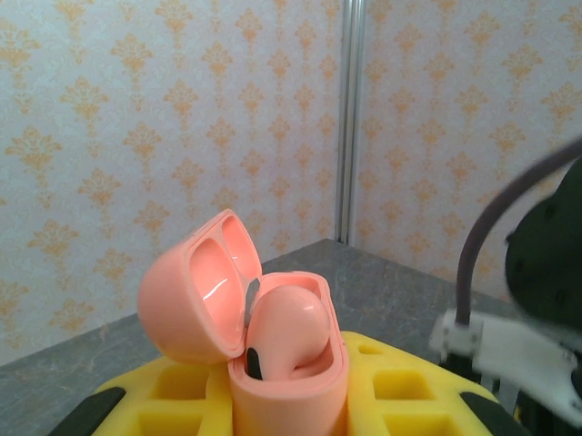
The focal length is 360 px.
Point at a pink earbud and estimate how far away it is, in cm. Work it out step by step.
Pixel: (287, 333)
Edges: (247, 332), (329, 332)
Size in pixels = 329 − 247 = 82 px
Real size ≈ 1.4 cm
Distance from the camera = focal length × real size / size in pixels = 360 × 1.4 / 82 = 6.1 cm
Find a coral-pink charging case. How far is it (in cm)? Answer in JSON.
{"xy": [193, 290], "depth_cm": 5.3}
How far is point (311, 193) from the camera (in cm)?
85.0
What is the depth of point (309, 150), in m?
0.810
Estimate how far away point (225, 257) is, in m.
0.080
